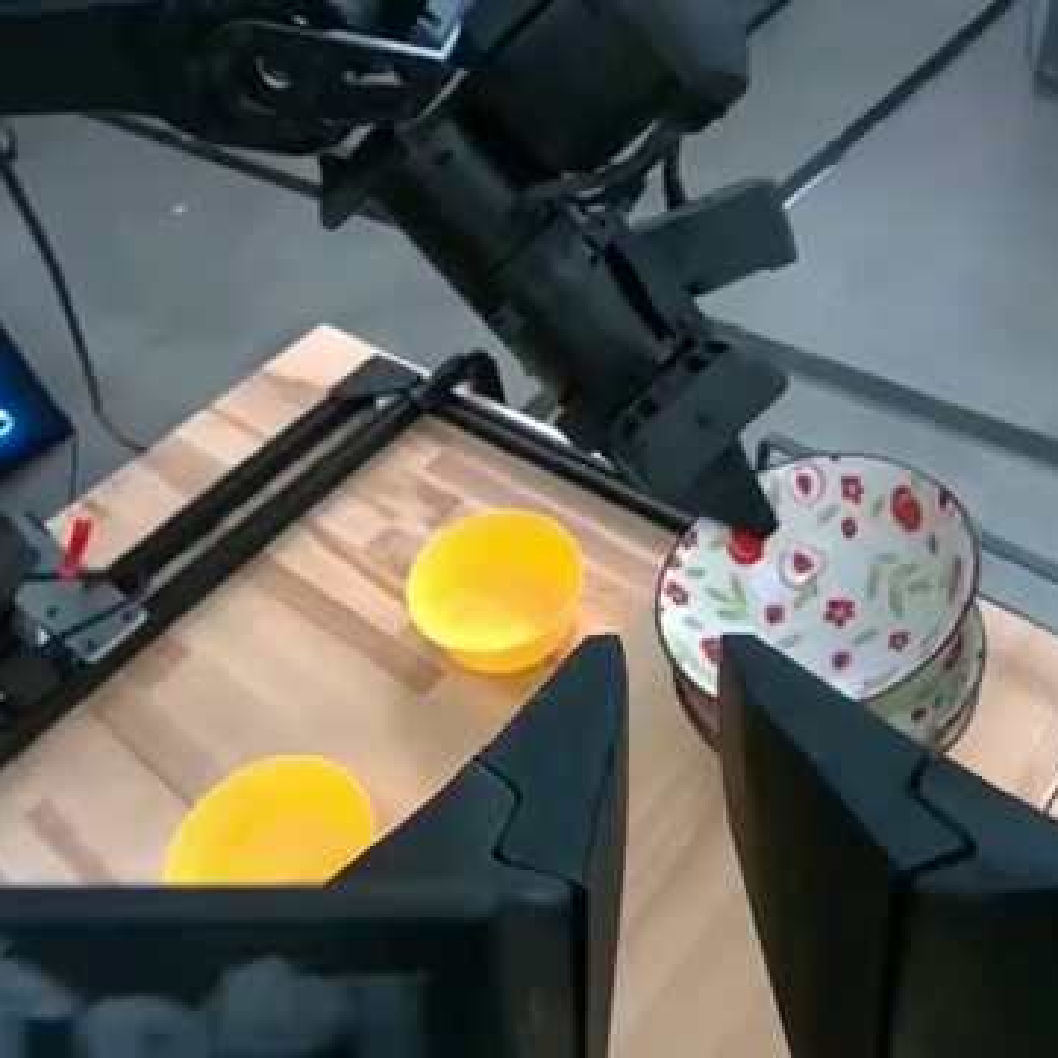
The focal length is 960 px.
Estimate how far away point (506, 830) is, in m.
0.064
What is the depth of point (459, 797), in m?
0.069
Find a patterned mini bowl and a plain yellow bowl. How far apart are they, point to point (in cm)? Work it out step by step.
Patterned mini bowl: at (850, 589), depth ≈ 39.8 cm
Plain yellow bowl: at (498, 574), depth ≈ 67.9 cm
Difference across the image ≈ 17.6 cm
Depth difference = 67.9 − 39.8 = 28.1 cm
Total distance = √(difference across the image² + depth difference²) = √(17.6² + 28.1²) = 33.2 cm
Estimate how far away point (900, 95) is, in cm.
303.7
